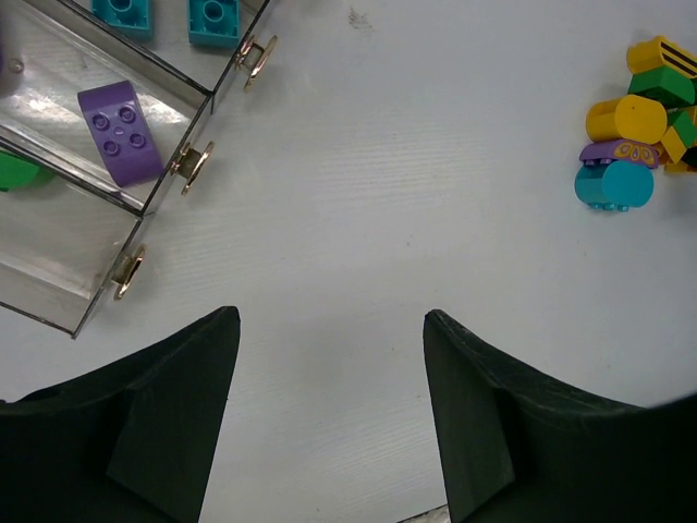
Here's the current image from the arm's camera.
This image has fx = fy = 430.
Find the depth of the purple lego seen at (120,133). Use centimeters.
It's roughly 26.1 centimeters from the lens.

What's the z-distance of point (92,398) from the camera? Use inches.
Roughly 2.8 inches from the viewpoint.

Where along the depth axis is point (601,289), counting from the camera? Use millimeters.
Depth: 431 millimeters.

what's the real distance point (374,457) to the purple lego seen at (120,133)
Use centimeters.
It comes to 32.4 centimeters.

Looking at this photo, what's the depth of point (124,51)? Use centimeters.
Somewhere near 27.2 centimeters.

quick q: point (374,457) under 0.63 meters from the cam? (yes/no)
yes

